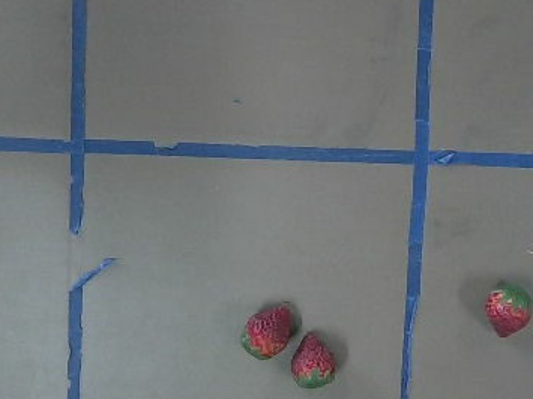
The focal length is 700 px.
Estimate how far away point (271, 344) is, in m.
0.480
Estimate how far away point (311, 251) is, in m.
0.503
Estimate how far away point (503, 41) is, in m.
0.493
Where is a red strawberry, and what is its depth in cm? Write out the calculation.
Location: (314, 363)
Opposite edges: (301, 343), (322, 384)
Size in pixels = √((322 − 301)² + (384 − 343)²) = 46 px
True size ≈ 3.2 cm
Distance = focal length × true size / size in pixels = 700 × 3.2 / 46 = 48.7 cm
